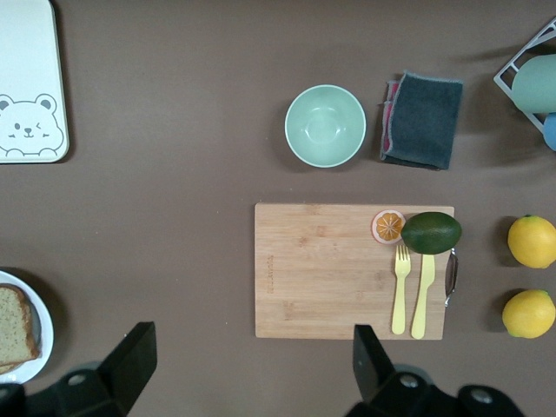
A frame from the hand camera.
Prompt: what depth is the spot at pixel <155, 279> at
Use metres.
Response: Around 0.598 metres.

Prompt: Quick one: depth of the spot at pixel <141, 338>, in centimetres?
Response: About 13.4 centimetres from the camera.

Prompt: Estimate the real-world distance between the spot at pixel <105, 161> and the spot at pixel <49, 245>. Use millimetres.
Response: Around 188 millimetres.

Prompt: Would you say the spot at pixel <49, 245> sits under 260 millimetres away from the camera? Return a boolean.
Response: false

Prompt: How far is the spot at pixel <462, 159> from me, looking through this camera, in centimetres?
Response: 55.2 centimetres or so.

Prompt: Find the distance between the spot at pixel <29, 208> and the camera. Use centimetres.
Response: 58.4 centimetres from the camera.

